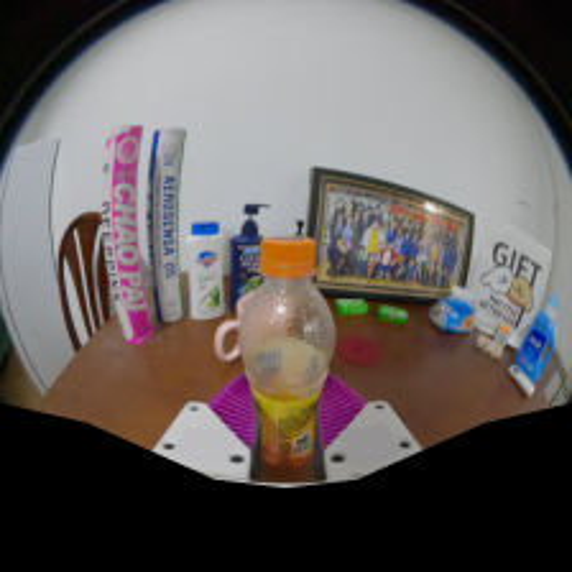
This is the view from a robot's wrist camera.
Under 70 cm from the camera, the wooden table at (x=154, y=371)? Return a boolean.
true
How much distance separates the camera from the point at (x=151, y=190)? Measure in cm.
Estimated at 32.0 cm.
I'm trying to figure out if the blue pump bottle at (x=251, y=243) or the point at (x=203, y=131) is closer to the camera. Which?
The blue pump bottle at (x=251, y=243) is the nearer one.
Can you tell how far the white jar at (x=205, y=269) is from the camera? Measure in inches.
Somewhere near 16.5 in.
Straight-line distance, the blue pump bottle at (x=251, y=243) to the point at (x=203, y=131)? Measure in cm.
About 43.7 cm apart.
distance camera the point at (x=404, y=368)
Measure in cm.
Its depth is about 37.0 cm.
